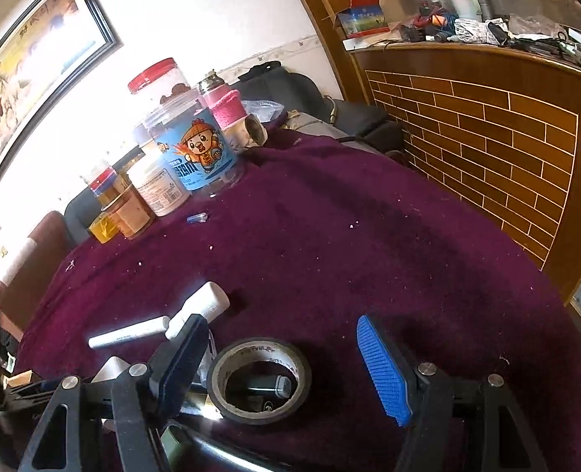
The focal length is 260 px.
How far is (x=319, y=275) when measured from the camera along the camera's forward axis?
19.4cm

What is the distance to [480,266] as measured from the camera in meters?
0.13

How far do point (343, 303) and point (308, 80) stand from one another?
148.5 cm

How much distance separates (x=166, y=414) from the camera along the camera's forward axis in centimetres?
5.9

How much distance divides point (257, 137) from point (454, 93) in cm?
59.3

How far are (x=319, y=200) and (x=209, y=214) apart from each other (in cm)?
16.1

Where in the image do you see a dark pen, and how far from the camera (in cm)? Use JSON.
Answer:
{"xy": [270, 468], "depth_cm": 8.9}

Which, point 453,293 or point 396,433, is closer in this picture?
point 396,433

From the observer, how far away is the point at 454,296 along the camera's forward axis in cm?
13.1

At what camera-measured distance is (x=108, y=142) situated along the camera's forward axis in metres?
1.29

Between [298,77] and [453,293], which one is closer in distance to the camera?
[453,293]

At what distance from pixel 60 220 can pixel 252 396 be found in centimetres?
204.5

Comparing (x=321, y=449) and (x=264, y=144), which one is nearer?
(x=321, y=449)

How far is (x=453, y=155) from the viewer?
707 mm

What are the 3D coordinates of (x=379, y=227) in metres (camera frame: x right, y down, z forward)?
(0.071, -0.007, 0.198)

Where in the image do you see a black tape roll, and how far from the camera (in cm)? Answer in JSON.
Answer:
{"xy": [259, 378], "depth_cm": 13.4}

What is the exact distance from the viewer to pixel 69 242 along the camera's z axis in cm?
129.6

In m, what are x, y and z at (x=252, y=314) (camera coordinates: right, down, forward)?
(-0.029, 0.060, 0.190)

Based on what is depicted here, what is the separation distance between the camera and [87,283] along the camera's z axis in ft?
1.22
